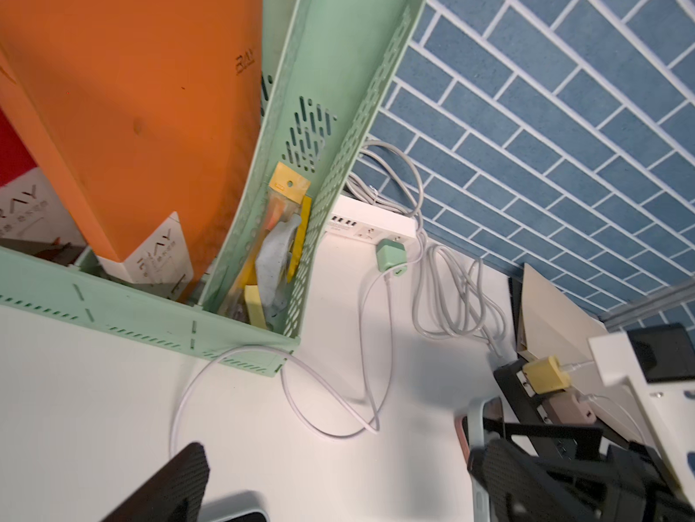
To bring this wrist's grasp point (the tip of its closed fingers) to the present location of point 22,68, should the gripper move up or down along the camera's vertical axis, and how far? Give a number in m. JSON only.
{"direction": "up", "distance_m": 0.130}

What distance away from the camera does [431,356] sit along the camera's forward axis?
41.1 cm

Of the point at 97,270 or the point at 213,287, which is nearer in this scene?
the point at 97,270

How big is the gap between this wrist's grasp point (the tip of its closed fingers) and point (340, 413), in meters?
0.241

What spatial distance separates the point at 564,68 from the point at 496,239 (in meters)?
0.289

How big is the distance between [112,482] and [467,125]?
0.556 m

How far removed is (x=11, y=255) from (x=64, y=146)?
0.097 m

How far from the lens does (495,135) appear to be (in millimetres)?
461

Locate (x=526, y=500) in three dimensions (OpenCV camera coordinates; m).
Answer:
(0.049, 0.062, 0.077)

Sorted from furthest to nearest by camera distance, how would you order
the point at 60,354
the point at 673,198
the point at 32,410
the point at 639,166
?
the point at 673,198 → the point at 639,166 → the point at 60,354 → the point at 32,410

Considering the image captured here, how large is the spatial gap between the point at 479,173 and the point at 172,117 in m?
0.461

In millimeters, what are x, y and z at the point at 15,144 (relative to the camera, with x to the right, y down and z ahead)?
(-214, -71, 192)

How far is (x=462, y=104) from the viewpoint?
0.436 metres

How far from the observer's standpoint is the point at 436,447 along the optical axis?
340mm

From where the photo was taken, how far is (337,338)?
35.8 cm

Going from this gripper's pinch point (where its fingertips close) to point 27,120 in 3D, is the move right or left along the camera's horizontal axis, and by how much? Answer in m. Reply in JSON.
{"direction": "left", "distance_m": 0.144}

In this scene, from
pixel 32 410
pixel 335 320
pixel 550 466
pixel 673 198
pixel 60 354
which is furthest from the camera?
pixel 673 198

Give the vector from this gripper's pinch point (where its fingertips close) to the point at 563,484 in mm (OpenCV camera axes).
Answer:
(142, 81, 91)

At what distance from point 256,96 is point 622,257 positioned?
74.7 centimetres

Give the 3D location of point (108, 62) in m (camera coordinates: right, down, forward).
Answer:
(-0.123, -0.096, 0.156)

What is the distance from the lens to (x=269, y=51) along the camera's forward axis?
0.318 metres

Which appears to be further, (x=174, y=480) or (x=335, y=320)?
(x=335, y=320)

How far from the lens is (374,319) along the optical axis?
0.400 metres

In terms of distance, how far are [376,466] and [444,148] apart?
43.5cm

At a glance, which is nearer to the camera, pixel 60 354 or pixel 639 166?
pixel 60 354

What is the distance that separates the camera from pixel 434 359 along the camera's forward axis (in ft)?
1.345

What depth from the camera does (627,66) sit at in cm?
38.4
